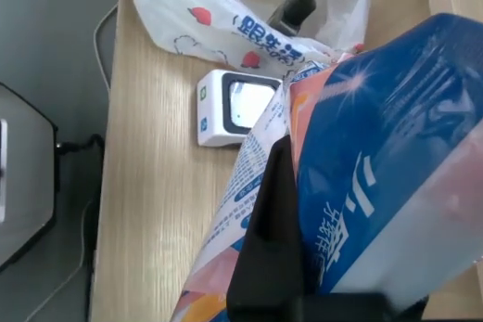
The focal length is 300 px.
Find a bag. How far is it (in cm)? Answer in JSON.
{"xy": [216, 31], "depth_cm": 38.9}
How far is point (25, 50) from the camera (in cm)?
90.8
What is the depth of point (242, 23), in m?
0.375
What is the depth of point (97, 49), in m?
1.025
